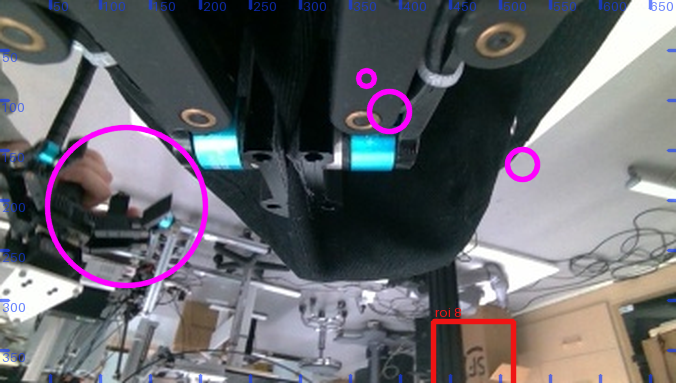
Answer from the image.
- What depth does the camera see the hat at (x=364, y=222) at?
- 14 centimeters
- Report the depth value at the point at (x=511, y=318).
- 292 centimeters
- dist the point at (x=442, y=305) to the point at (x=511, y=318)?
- 187 centimeters
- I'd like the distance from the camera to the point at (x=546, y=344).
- 272 centimeters
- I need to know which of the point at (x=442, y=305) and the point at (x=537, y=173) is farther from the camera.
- The point at (x=537, y=173)
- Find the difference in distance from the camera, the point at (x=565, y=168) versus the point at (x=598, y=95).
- 31 centimeters
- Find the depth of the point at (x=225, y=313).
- 339 centimeters
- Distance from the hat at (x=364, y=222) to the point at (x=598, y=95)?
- 147 centimeters
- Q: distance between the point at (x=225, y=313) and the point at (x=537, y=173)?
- 272 centimeters
